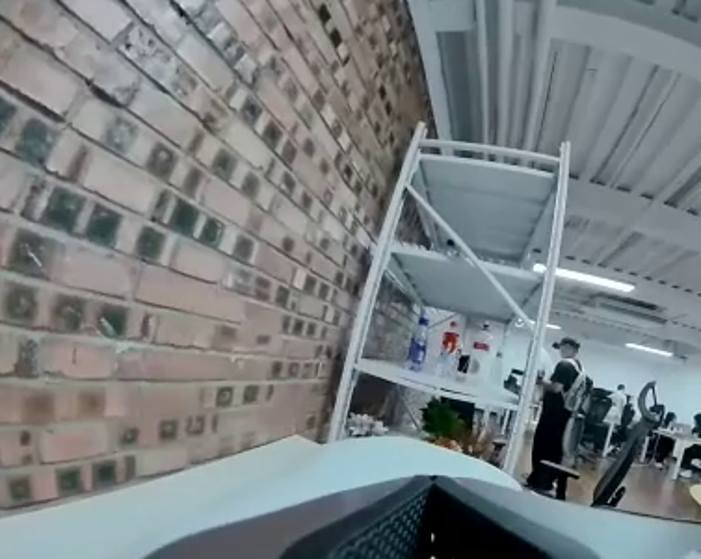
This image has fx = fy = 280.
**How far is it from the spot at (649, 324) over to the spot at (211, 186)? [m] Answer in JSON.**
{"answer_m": 4.86}

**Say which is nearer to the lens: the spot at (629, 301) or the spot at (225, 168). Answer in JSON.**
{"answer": "spot at (225, 168)"}

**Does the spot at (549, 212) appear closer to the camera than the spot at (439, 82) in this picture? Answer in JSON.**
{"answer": true}

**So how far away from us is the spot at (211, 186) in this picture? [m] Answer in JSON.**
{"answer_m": 0.50}

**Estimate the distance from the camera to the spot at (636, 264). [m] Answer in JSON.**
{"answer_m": 2.47}

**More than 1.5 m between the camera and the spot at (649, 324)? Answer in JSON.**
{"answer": true}

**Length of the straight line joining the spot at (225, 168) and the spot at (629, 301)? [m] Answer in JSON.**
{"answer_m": 4.62}

